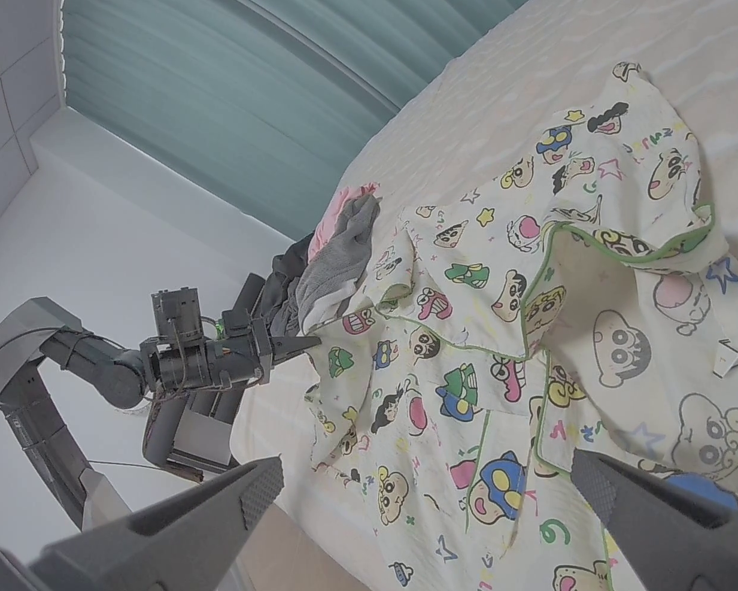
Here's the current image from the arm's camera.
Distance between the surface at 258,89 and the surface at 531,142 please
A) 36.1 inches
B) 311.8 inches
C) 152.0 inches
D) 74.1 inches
D
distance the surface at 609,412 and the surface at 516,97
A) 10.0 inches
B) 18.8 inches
B
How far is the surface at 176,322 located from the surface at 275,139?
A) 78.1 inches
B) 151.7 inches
A
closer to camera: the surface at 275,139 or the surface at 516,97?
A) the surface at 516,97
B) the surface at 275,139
A
